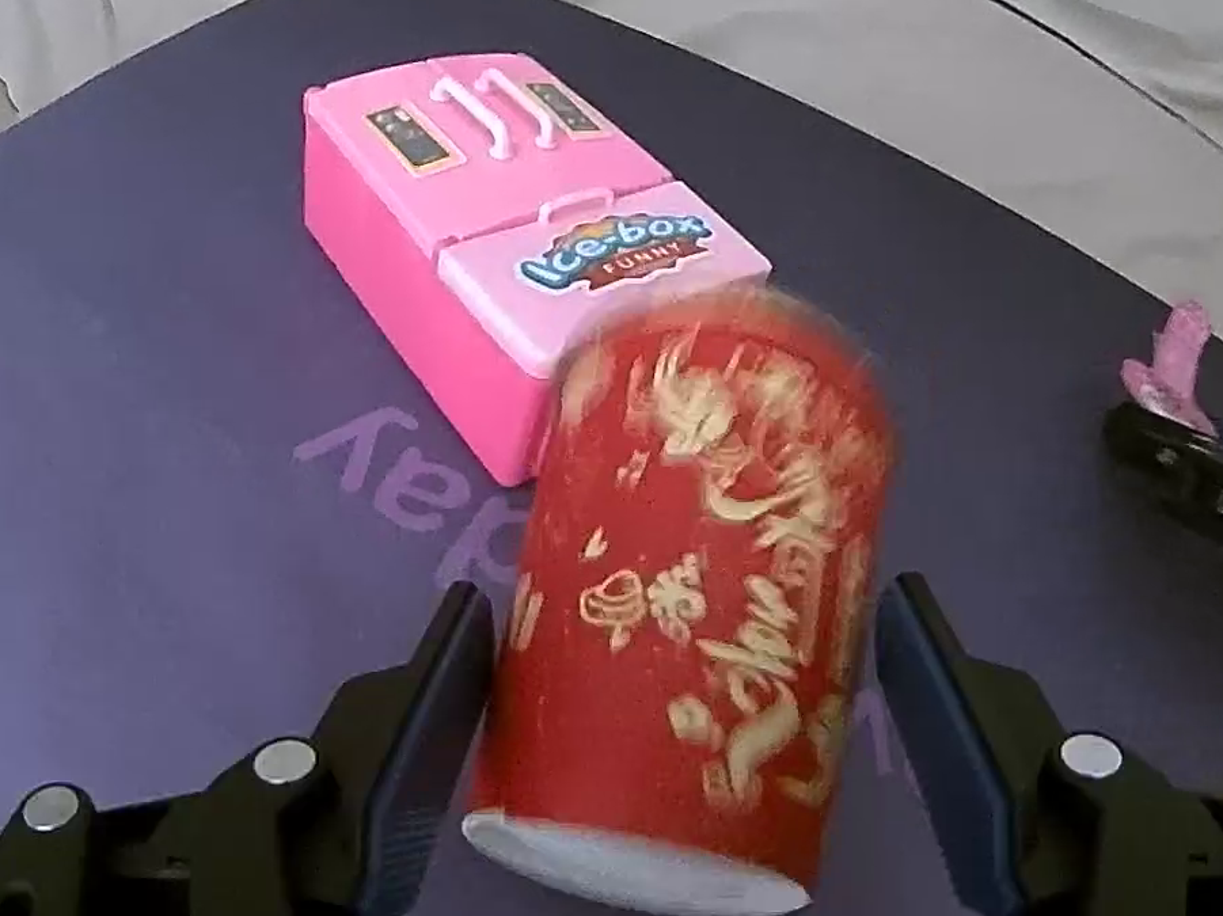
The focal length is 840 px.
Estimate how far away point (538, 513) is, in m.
0.118
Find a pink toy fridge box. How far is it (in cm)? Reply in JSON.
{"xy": [506, 239], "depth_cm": 17.3}
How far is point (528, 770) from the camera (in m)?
0.096
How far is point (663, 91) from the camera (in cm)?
33.8
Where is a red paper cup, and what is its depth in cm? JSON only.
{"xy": [706, 603], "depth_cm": 10.0}
